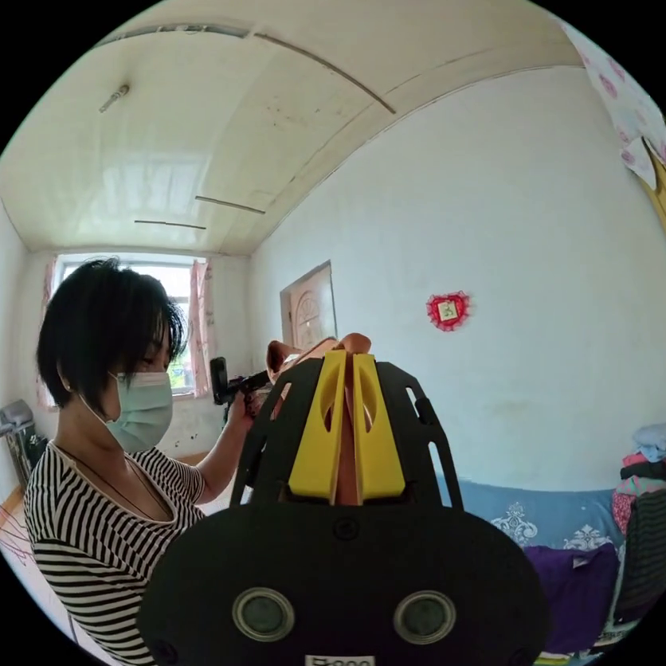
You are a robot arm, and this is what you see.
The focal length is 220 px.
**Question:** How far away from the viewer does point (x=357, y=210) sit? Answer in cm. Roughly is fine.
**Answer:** 161 cm

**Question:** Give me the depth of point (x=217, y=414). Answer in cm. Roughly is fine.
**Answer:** 271 cm

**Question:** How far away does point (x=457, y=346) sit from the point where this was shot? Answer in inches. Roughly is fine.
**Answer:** 42 in

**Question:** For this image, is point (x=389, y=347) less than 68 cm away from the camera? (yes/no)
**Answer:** no

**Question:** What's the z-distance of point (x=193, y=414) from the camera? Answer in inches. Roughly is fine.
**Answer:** 100 in

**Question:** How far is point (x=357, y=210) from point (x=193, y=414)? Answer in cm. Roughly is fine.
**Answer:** 301 cm

